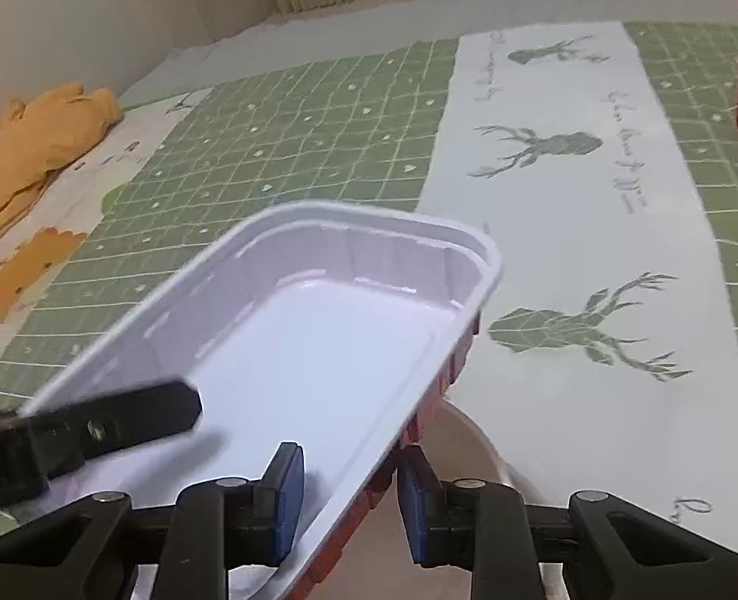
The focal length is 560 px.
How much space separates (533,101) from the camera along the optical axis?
2.330 ft

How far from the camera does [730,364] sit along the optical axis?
0.36 meters

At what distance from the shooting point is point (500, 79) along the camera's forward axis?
0.79 meters

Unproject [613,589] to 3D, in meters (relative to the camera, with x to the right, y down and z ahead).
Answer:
(0.032, 0.036, 0.060)

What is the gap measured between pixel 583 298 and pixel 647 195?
0.533 ft

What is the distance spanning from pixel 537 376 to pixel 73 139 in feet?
3.71

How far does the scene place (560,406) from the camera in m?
0.38

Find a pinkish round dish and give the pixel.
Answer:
(484, 457)

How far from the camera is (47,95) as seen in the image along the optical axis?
3.861 ft

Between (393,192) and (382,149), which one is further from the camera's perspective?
(382,149)

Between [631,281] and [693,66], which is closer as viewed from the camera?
[631,281]

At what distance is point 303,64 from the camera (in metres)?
1.09

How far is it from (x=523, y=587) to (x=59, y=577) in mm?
59

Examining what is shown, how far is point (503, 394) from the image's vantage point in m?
0.41

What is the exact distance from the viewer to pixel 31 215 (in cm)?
96.4

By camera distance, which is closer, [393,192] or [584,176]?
[584,176]

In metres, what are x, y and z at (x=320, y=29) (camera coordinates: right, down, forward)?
(-0.115, -0.669, 1.278)

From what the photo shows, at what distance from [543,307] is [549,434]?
4.82 inches
